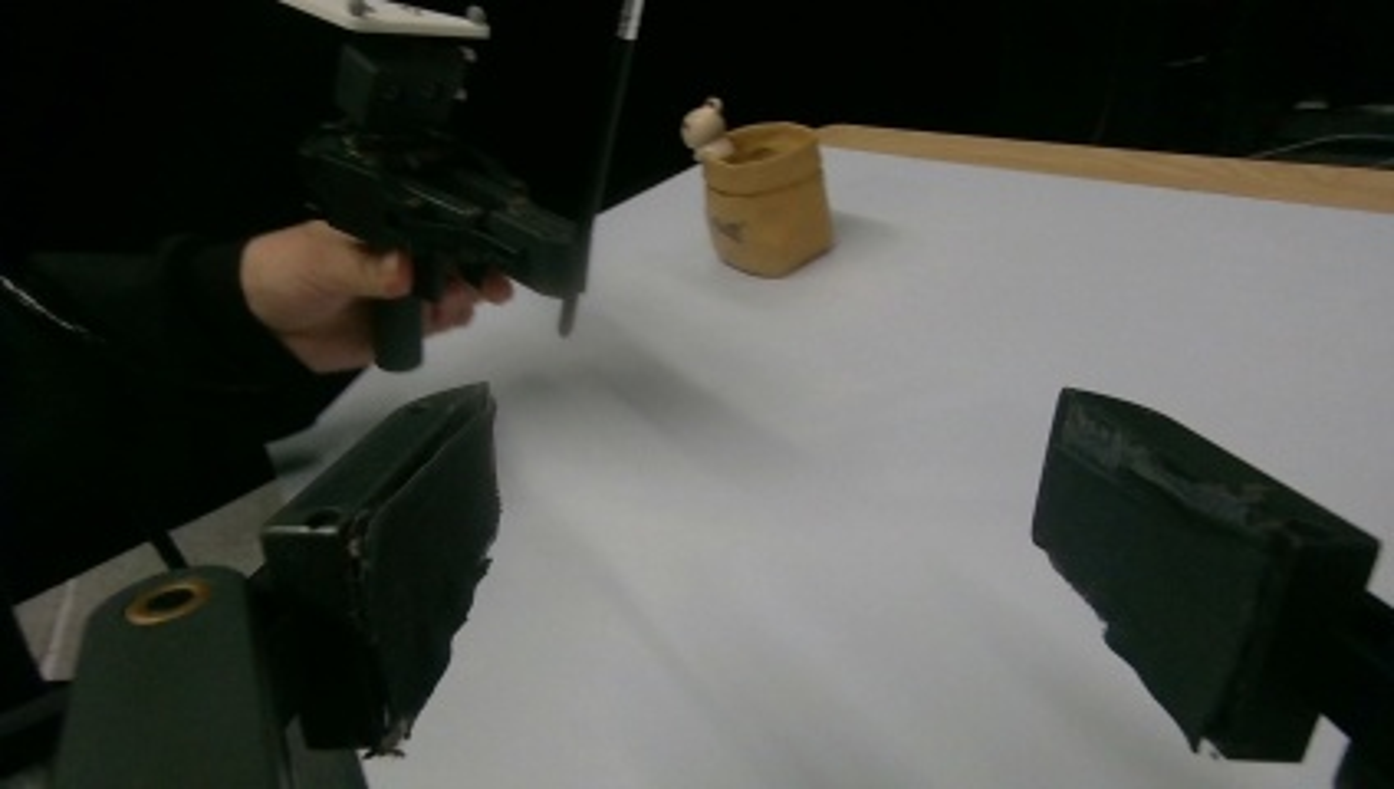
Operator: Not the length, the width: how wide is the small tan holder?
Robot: 71 mm
